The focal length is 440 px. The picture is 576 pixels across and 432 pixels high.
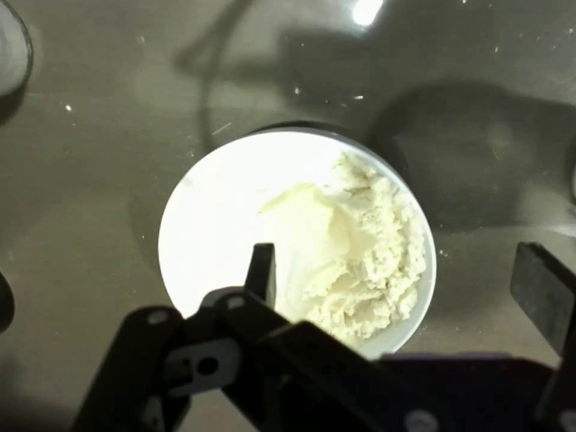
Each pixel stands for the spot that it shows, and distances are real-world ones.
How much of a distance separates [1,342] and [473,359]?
17.72 inches

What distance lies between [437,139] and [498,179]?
50 millimetres

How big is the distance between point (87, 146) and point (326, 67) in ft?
0.604

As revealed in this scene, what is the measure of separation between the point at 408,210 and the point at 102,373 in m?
0.178

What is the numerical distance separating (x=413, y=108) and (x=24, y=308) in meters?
0.365

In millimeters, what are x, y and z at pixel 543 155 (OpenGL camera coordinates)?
(167, 40, -278)

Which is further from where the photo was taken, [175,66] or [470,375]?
[175,66]

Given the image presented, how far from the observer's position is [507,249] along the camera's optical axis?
30.3 centimetres

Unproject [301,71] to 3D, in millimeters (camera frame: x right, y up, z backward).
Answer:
(9, 95, -289)

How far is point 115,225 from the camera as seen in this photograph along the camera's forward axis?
1.163 ft

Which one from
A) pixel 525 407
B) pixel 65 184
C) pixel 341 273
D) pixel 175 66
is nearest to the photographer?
pixel 525 407

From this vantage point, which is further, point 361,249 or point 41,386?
point 41,386

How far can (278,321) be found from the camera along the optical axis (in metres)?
0.106

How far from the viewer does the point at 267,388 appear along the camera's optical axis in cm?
9.7

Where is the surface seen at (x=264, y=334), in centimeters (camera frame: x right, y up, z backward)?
(-0.5, -2.7, -9.9)

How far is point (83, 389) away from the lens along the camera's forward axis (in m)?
0.422

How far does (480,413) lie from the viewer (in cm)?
7.9

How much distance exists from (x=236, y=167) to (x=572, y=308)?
0.579 feet

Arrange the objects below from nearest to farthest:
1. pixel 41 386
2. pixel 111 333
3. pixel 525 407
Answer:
pixel 525 407 < pixel 111 333 < pixel 41 386

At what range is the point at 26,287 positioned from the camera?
1.283ft

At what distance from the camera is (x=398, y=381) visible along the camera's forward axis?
0.250 ft

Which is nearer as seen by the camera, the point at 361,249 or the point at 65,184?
the point at 361,249

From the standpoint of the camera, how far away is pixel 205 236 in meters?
0.267
